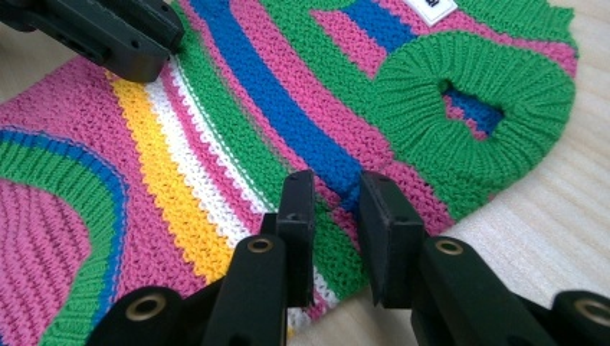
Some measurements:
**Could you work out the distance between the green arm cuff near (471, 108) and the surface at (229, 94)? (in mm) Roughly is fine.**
I'd say 96 mm.

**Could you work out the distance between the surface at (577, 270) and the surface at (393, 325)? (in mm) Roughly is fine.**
I'd say 60 mm.

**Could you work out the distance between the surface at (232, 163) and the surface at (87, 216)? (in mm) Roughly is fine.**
I'd say 66 mm.

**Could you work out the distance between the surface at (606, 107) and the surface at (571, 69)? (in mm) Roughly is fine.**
I'd say 19 mm.

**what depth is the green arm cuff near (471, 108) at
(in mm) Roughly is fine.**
Roughly 118 mm.

